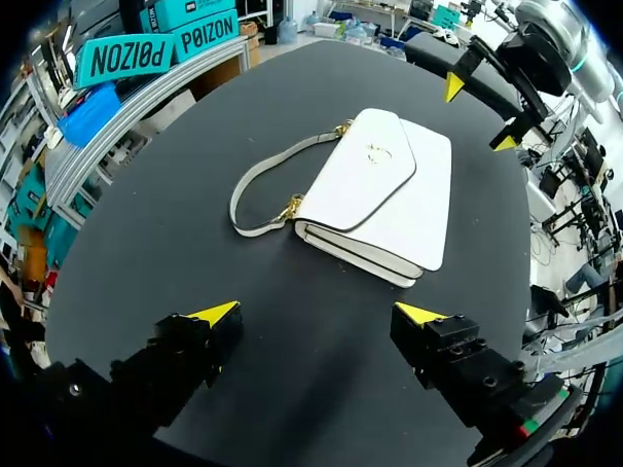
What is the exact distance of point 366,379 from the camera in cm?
17.3

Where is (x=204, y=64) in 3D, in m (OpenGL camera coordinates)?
(-0.423, 0.655, -0.576)

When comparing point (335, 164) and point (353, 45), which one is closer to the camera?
point (335, 164)

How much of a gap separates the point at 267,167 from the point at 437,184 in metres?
0.207

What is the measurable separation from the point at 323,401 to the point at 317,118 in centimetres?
38.3

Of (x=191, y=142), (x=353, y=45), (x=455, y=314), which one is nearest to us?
(x=455, y=314)

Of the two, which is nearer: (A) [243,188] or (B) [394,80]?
(A) [243,188]

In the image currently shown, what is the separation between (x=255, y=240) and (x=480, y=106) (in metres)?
0.755

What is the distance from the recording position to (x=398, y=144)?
8.90 inches

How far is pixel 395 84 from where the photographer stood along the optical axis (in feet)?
1.348

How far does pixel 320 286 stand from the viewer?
21.2cm

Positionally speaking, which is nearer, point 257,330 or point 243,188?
point 257,330

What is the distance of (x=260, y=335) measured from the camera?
0.617ft

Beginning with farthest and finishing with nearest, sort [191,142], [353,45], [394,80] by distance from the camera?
[353,45]
[394,80]
[191,142]

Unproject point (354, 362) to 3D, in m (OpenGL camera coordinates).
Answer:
(0.040, -0.124, -0.181)

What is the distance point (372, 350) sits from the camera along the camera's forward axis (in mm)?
186

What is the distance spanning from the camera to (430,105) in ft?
1.257

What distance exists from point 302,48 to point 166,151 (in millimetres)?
534

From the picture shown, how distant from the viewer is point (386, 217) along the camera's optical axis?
0.184 metres

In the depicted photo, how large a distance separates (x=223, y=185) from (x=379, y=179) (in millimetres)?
188

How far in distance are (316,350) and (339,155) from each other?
0.656ft

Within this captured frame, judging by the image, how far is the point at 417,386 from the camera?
167mm

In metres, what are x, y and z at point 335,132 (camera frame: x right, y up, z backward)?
(0.036, 0.151, -0.299)
